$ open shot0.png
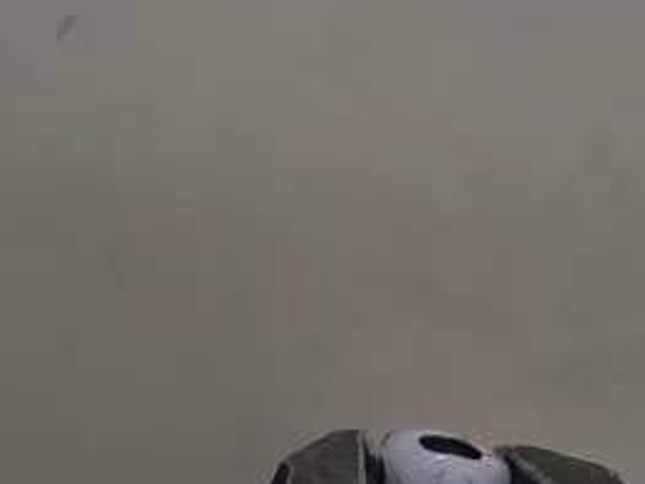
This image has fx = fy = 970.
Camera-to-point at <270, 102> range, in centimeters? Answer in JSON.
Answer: {"result_cm": 12.2}
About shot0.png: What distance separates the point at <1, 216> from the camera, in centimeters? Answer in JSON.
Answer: {"result_cm": 11.8}
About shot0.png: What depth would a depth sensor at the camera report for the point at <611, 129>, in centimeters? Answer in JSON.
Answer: {"result_cm": 12.0}
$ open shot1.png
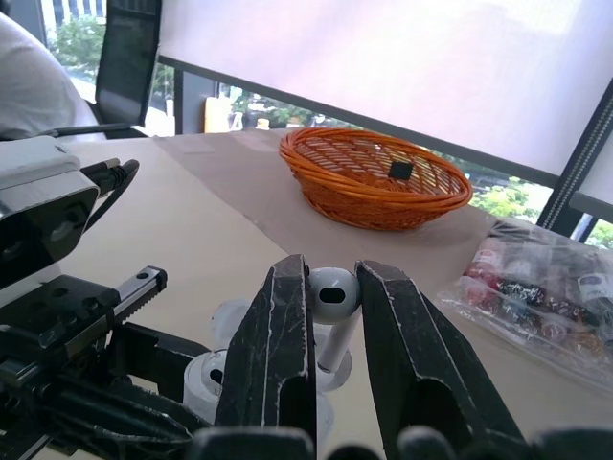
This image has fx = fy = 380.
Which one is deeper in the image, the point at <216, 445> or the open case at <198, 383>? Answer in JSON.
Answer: {"result": "open case at <198, 383>"}
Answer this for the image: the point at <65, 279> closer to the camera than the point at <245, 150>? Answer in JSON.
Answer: {"result": true}
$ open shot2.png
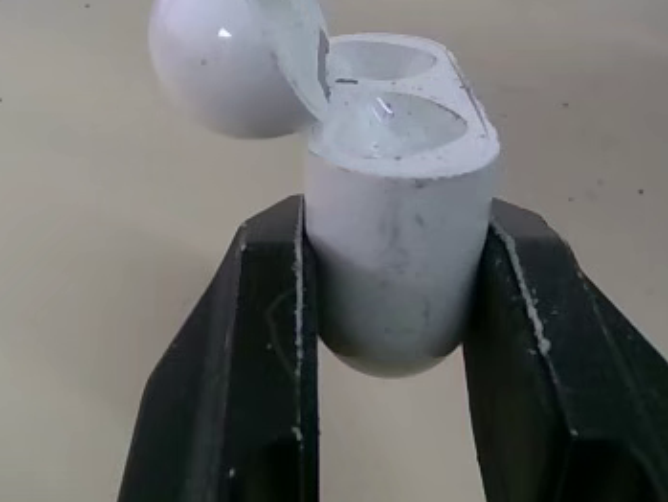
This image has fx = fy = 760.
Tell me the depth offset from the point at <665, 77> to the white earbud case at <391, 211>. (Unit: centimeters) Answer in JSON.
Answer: {"result_cm": -18.0}
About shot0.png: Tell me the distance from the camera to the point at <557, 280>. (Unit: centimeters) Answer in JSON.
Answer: {"result_cm": 11.2}
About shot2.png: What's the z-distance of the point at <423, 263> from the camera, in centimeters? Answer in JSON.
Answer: {"result_cm": 7.5}
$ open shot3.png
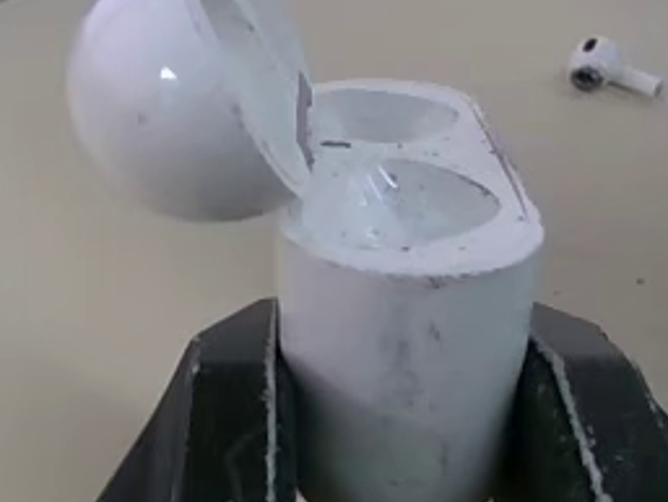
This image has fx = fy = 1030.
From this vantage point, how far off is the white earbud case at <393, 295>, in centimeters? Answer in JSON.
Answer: {"result_cm": 7.0}
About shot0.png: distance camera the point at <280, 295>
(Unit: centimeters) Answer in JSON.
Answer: {"result_cm": 11.2}
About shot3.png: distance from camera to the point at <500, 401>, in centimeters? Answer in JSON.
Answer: {"result_cm": 7.9}
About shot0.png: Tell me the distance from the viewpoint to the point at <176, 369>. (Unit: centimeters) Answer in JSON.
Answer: {"result_cm": 10.9}
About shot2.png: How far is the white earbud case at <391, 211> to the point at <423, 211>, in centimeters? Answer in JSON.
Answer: {"result_cm": 0.3}
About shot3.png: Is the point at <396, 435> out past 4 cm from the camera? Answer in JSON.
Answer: {"result": true}
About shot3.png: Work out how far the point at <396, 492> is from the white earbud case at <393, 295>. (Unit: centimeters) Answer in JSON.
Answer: {"result_cm": 1.8}
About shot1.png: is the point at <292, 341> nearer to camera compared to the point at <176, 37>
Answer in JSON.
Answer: {"result": true}
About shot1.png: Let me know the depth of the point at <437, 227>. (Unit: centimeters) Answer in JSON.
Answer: {"result_cm": 53.0}
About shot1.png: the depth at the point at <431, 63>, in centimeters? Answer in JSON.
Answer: {"result_cm": 77.4}
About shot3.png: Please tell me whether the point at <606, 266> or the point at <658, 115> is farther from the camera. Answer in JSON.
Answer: {"result": "point at <658, 115>"}
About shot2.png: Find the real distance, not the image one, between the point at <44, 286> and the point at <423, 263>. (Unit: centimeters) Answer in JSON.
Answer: {"result_cm": 12.4}
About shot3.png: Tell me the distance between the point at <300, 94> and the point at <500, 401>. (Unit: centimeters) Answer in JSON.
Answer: {"result_cm": 3.1}
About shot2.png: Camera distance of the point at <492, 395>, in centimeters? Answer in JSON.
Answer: {"result_cm": 7.8}
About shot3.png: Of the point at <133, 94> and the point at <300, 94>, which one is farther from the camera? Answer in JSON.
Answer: {"result": "point at <300, 94>"}
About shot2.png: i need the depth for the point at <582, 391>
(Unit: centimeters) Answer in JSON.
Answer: {"result_cm": 6.4}
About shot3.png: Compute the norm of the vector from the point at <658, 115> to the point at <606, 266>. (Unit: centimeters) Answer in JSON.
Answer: {"result_cm": 8.5}
